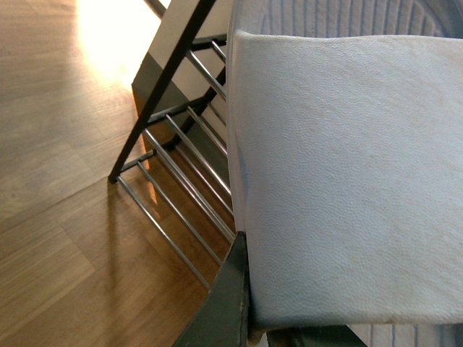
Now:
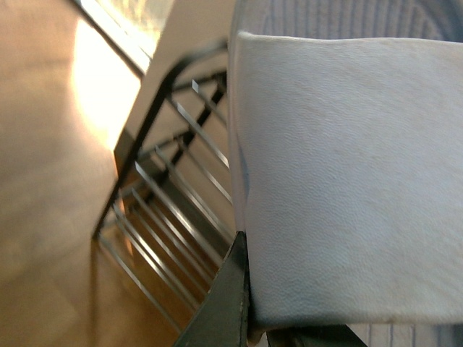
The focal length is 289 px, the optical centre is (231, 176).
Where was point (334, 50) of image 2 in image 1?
moved
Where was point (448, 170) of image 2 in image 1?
moved
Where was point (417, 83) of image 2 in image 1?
moved
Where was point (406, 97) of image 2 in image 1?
moved
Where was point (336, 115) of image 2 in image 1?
moved
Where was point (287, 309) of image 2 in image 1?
on the gripper
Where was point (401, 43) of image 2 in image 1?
moved
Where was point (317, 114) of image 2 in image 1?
moved
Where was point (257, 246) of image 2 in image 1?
on the gripper
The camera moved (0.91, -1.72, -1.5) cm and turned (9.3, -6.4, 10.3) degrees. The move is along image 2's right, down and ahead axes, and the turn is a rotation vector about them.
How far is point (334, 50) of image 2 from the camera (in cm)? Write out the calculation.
Match in image 1: it moved, so can't triangulate
Depth by eye ≈ 8.5 cm
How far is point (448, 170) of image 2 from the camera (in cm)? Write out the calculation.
Match in image 1: it moved, so can't triangulate
Depth by eye ≈ 7.0 cm
